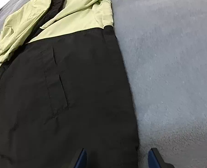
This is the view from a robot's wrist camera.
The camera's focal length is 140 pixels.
Q1. Give the depth of the spot at pixel 143,79 relative to the camera.
A: 75 millimetres
B: 149 millimetres
A1. B

Q2. From this vantage point, how far off is the spot at pixel 149,139?
A: 232 millimetres
B: 118 millimetres
A2. B

Q3. Has the spot at pixel 50,35 got more than 100 millimetres of space between it and the camera?
A: Yes
B: No
A3. A

Q4. Tell me how far into the scene the spot at pixel 66,140 sits, measured from the camera.
A: 204 millimetres
B: 145 millimetres
C: 289 millimetres
A4. B

